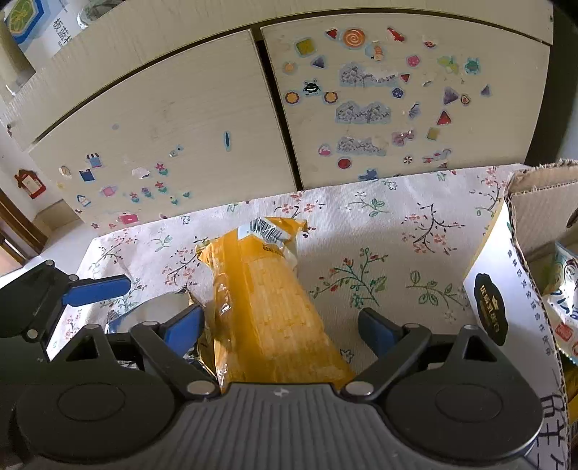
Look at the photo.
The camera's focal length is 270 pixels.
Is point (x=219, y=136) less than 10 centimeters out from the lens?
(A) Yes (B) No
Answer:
B
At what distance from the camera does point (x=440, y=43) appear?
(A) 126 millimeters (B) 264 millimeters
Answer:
A
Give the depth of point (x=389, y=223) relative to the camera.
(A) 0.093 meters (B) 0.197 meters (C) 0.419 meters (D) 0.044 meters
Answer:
B
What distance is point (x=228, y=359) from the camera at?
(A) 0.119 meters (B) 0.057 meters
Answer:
A
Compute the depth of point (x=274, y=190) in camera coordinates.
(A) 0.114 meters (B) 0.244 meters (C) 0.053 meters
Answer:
B
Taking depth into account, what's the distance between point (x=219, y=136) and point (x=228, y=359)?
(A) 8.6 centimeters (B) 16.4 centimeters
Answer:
B
